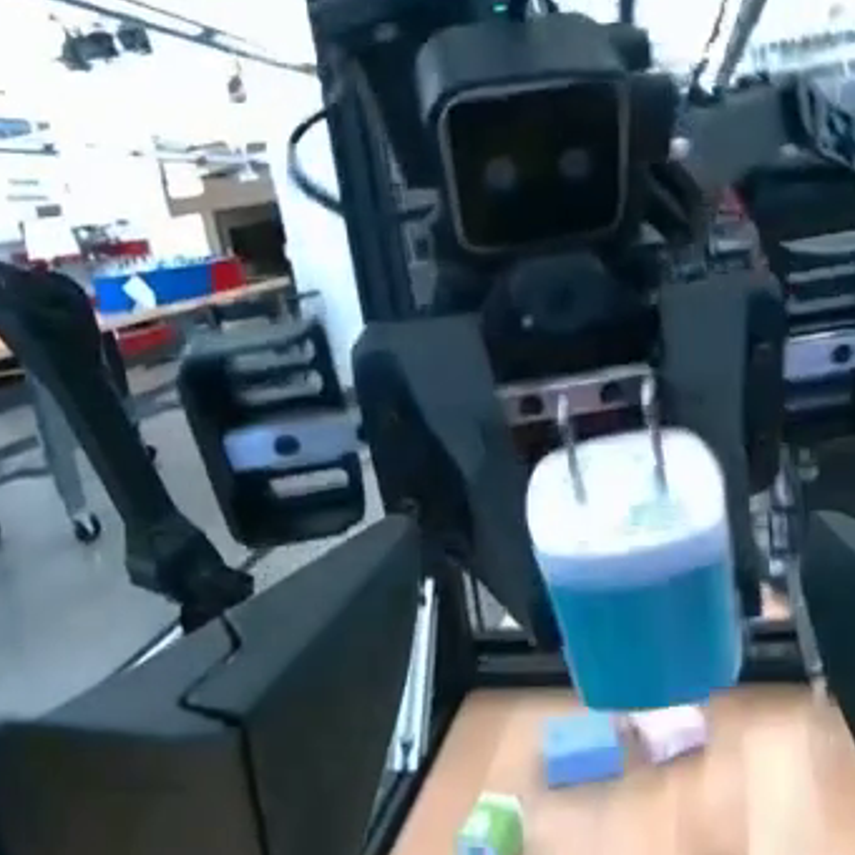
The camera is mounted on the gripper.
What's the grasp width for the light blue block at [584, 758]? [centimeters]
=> 5.8
